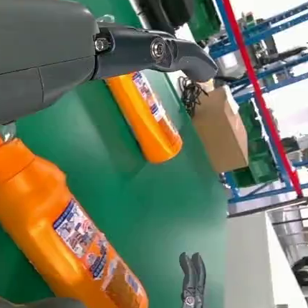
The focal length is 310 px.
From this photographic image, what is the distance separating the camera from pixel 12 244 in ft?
1.064

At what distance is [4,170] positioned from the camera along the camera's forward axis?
27.8 centimetres

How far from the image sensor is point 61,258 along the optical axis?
30.2cm

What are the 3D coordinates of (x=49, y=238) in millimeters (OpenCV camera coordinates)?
(-102, 82, 296)

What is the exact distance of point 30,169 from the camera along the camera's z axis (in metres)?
0.290

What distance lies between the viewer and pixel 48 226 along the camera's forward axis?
0.968 ft

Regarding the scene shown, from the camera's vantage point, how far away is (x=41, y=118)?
1.356ft

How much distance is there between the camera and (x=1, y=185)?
0.279 metres

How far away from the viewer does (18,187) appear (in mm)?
283

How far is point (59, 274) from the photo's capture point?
30.6 cm
